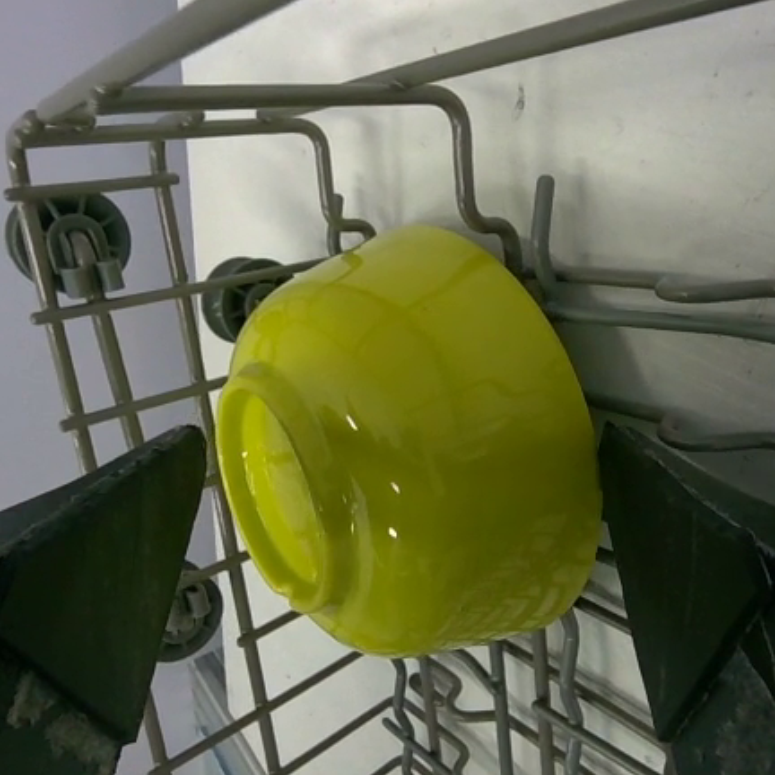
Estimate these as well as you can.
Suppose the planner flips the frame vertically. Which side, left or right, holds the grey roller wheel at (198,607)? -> Left
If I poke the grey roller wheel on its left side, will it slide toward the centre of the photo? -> Yes
